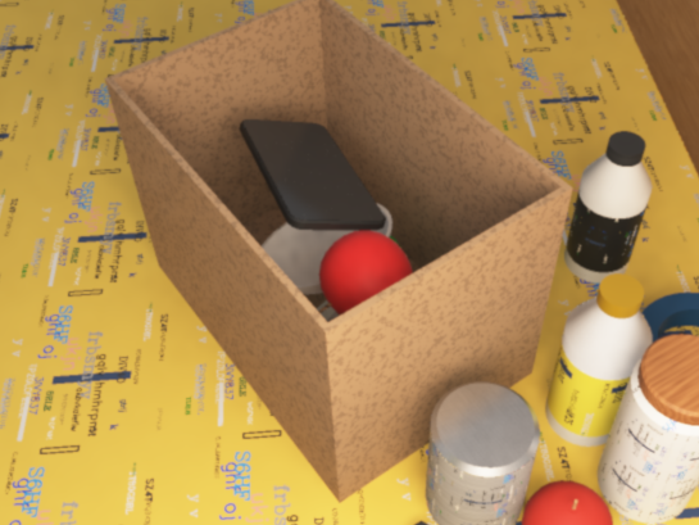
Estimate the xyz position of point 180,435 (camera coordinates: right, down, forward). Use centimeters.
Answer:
(-13.8, 14.1, 73.4)

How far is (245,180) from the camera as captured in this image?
84.5cm

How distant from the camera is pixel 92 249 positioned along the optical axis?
2.856ft

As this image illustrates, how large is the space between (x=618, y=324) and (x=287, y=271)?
0.273 metres

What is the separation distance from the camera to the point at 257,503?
0.693 meters

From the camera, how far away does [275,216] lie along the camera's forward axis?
0.889 meters

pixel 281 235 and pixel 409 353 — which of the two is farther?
pixel 281 235

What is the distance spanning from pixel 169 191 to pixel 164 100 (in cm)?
9.2

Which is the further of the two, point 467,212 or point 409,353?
point 467,212

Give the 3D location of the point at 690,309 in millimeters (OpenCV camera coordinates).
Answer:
(295, 41, 773)

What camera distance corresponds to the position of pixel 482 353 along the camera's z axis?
0.677 m

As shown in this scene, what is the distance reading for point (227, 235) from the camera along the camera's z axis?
604 mm

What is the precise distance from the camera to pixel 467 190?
2.302 ft

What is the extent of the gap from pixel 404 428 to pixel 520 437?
0.347ft

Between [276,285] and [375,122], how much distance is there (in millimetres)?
263

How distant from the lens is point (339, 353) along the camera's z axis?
54.9 centimetres

